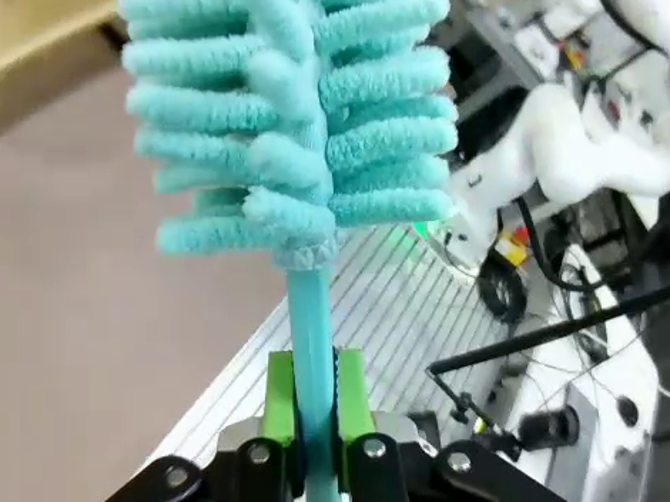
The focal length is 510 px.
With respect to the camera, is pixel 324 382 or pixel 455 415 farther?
pixel 455 415

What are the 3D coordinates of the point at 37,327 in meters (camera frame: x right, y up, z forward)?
(-0.337, -0.084, 0.514)

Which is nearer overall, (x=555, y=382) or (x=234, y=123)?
(x=234, y=123)

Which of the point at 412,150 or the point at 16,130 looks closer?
the point at 412,150

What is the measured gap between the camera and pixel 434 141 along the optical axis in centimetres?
10.9

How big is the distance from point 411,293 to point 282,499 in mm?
979

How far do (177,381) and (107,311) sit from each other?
0.394 ft

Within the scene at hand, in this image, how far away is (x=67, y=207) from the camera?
0.585 meters

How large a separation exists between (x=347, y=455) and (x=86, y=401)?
0.517m

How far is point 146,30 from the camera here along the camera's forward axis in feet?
0.331

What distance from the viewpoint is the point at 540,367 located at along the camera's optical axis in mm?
1086

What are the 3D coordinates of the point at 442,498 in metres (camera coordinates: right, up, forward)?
(0.022, -0.050, 0.095)

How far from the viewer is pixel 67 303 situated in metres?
0.546

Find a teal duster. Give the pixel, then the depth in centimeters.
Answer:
(288,80), 9.4 centimeters

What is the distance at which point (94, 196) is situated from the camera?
614mm

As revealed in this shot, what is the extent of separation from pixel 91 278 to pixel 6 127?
0.239 meters

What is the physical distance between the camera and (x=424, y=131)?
0.108m

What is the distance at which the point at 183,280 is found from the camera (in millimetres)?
647
